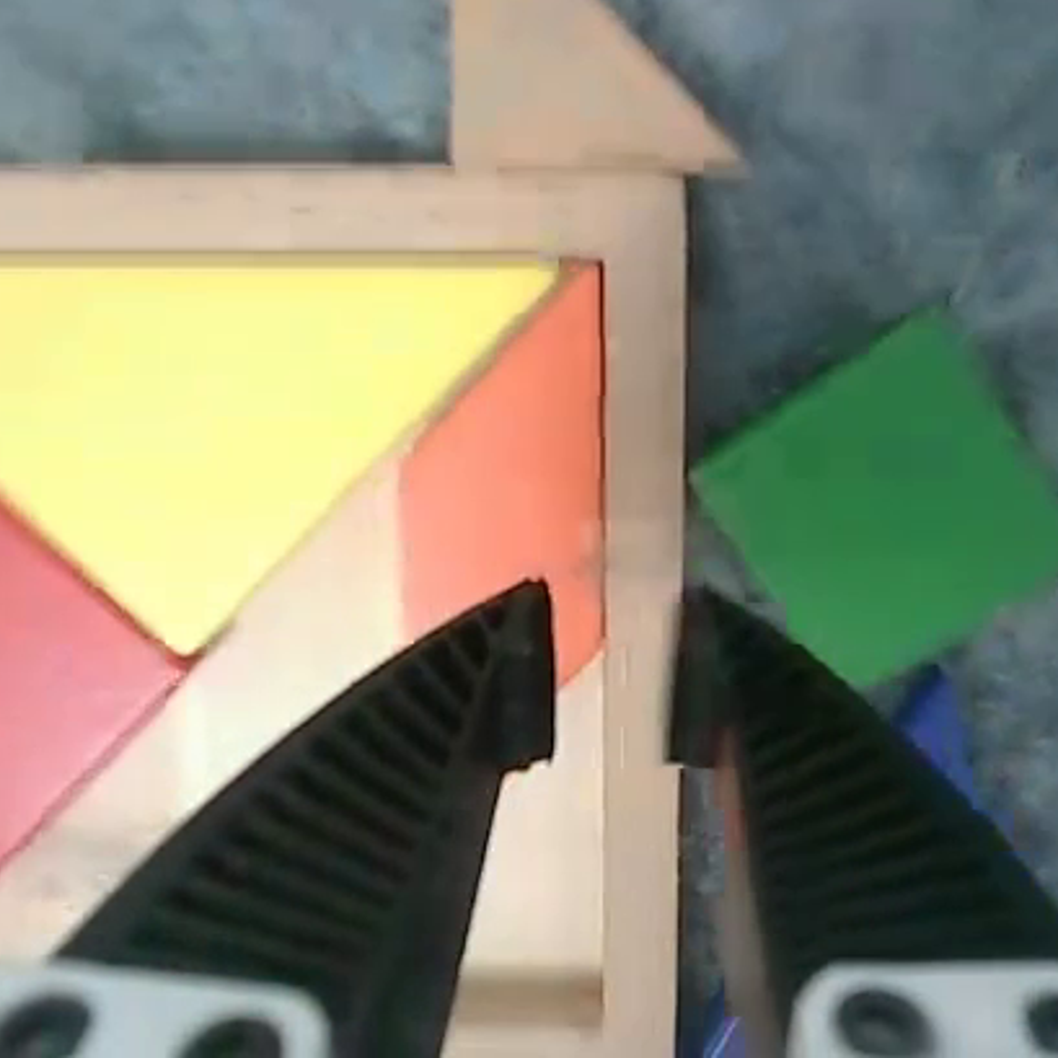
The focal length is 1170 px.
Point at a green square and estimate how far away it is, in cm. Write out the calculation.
Pixel: (883, 495)
Edges: (761, 594), (1015, 425)
Apparent span = √((1015 − 761)² + (594 − 425)²) = 305 px
Real span ≈ 3.7 cm
Distance from the camera = focal length × real span ÷ apparent span = 1170 × 3.7 ÷ 305 = 14.2 cm
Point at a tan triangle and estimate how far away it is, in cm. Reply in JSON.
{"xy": [547, 73], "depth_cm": 14.2}
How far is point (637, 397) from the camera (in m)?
0.14
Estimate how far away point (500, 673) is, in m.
0.11
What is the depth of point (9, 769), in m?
0.15
